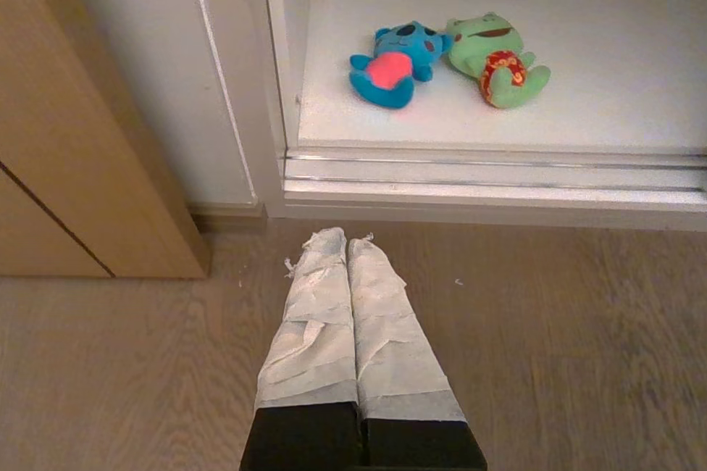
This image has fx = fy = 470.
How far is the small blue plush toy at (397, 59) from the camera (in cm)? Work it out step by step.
Physical size ~ 16.2 cm
Opposite edges: (362, 97), (428, 28)
Size in the image = sqrt((428 - 362)**2 + (97 - 28)**2) = 95 px
Distance from the camera = focal length * physical size / size in the image = 470 * 16.2 / 95 = 80.1 cm
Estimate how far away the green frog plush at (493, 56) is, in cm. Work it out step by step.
Physical size ~ 10.5 cm
Opposite edges: (473, 76), (518, 33)
Size in the image = sqrt((518 - 473)**2 + (76 - 33)**2) = 62 px
Distance from the camera = focal length * physical size / size in the image = 470 * 10.5 / 62 = 79.6 cm
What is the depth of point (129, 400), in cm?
74.1
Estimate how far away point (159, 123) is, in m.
0.619
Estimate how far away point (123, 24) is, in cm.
48.6
